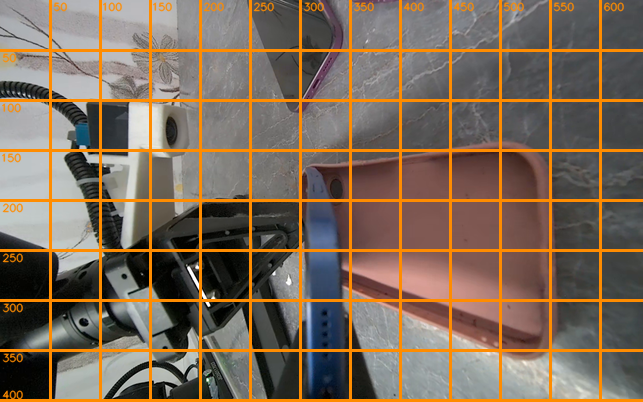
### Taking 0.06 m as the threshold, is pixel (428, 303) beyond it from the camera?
yes

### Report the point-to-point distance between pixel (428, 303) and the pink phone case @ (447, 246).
0.029 m

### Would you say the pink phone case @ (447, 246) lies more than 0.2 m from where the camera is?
no

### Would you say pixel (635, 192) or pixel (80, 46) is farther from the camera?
pixel (80, 46)

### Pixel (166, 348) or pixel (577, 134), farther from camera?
pixel (166, 348)

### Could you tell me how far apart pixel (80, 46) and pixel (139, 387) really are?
0.596 m

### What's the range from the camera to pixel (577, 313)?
0.090 m

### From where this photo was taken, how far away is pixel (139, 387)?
0.389 m

